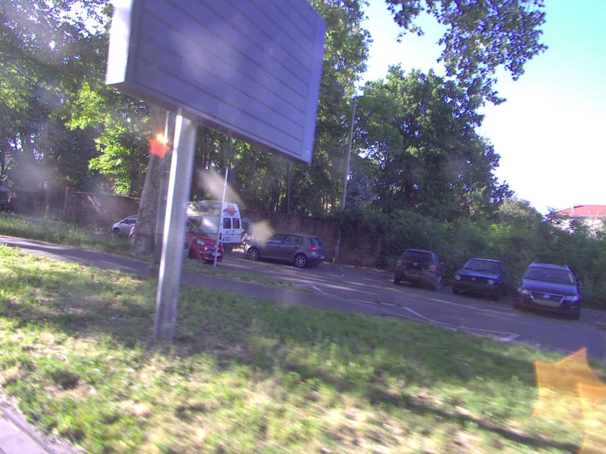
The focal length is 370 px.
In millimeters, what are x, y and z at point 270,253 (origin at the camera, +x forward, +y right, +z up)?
(17874, -1530, -1241)

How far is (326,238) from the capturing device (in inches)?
836

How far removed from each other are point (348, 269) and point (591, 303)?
9981 millimetres

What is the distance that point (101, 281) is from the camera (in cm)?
671

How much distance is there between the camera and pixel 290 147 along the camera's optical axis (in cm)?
526

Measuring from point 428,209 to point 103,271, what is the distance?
34714 millimetres

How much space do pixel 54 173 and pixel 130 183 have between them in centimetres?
1906

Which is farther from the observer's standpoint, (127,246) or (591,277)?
(591,277)

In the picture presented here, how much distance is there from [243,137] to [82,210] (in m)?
32.1

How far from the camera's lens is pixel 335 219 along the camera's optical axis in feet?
68.3

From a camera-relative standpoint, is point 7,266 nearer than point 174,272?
No

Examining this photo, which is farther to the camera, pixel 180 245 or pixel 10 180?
pixel 10 180

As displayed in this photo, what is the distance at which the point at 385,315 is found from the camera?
787 cm

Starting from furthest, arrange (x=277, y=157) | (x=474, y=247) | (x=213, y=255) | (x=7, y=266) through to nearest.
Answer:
1. (x=474, y=247)
2. (x=213, y=255)
3. (x=7, y=266)
4. (x=277, y=157)

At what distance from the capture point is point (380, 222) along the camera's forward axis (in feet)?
65.0

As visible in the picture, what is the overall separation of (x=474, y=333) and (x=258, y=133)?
554 cm

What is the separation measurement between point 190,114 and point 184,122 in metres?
0.38

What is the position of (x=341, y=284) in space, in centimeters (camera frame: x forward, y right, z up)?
(1326, 137, -198)

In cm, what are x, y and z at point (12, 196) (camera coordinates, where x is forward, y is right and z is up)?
(4158, -3212, 317)

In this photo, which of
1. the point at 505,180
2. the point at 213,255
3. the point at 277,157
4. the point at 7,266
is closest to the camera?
the point at 277,157

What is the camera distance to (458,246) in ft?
72.0

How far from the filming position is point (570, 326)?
405 inches

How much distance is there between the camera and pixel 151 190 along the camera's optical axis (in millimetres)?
11093
